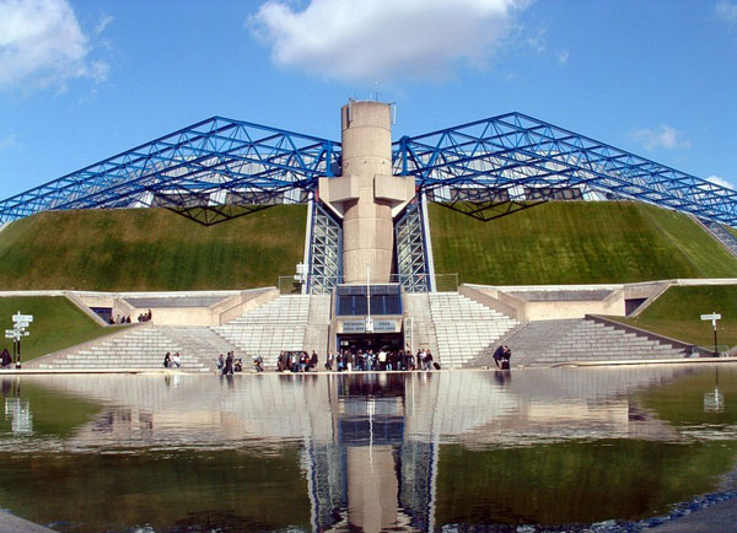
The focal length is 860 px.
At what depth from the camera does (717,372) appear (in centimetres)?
3275

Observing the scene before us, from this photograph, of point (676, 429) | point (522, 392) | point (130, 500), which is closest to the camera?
point (130, 500)

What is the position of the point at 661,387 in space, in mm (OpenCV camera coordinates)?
(8754, 3615, 25766)

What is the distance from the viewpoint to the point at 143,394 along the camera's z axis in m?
27.5

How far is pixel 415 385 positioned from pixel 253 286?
4184cm

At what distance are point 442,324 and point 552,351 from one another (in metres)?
9.82

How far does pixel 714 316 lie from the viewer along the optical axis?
4462 centimetres

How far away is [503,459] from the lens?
39.0 feet

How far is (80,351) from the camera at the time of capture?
163 feet

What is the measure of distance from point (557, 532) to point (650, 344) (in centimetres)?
4113

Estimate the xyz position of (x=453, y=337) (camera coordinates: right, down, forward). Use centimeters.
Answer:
(535, 443, 5406)

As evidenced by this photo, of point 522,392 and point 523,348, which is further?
point 523,348

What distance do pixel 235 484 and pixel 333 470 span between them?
4.80 ft

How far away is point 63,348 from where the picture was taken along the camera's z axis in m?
50.7

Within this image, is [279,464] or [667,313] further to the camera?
[667,313]

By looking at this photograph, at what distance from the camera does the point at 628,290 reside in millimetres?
66125

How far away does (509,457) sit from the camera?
39.7 ft

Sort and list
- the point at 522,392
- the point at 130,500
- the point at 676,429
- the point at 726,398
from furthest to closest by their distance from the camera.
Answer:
the point at 522,392 > the point at 726,398 > the point at 676,429 > the point at 130,500

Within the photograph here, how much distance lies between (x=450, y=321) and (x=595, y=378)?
1041 inches

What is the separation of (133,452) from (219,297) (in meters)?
57.2

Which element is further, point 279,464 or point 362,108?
point 362,108

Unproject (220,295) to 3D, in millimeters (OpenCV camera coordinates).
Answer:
(-12080, 2356, 70375)

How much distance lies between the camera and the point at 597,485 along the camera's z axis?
991 centimetres
